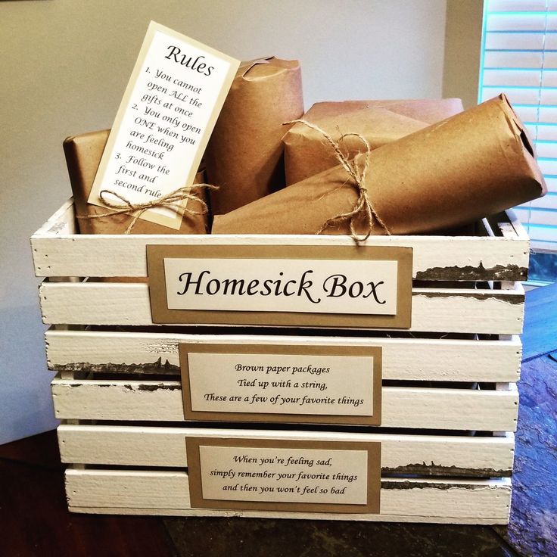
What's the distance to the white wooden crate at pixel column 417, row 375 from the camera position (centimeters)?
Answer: 80.5 cm.
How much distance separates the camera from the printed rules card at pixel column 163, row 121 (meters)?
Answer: 0.854 m.
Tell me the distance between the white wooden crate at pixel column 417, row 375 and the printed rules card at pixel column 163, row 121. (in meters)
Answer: 0.272 m.
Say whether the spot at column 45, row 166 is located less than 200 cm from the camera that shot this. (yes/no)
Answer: Yes.
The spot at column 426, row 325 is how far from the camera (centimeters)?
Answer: 78.9 cm.
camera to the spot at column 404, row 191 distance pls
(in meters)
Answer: 0.779 m.
